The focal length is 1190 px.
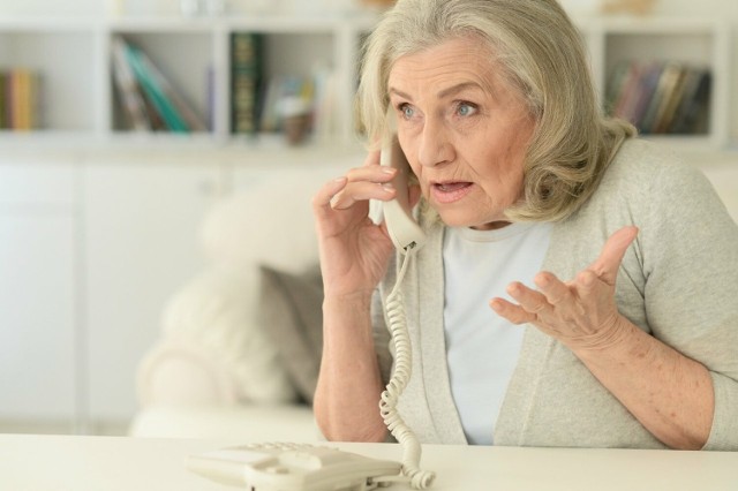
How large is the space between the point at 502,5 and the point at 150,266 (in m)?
2.72

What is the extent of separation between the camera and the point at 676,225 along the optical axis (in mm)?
1338

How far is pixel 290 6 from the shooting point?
13.6ft

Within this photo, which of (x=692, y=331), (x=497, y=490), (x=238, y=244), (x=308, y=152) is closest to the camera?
(x=497, y=490)

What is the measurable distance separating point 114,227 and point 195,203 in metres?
0.28

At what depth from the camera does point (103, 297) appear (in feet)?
13.0

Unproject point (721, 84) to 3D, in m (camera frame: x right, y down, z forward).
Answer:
(1.14, -0.52, 3.86)

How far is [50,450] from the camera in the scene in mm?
1214

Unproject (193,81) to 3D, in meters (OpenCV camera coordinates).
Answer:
(-0.63, -0.59, 4.25)

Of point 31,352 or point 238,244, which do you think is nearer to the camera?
point 238,244

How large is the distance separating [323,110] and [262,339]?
1.55 meters

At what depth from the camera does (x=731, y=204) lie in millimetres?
2381

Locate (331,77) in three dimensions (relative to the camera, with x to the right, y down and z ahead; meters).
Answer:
(-0.12, -0.56, 3.97)

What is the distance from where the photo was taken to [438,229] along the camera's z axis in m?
1.56

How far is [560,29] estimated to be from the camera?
54.9 inches

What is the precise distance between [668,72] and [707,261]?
8.76 ft

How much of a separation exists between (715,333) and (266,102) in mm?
2882

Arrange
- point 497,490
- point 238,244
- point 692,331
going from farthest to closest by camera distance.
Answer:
point 238,244 > point 692,331 > point 497,490

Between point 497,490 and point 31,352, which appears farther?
point 31,352

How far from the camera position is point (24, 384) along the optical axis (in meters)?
3.99

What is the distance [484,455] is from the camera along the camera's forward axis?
1204 mm

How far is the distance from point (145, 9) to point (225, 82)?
17.7 inches

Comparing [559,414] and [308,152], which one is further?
[308,152]
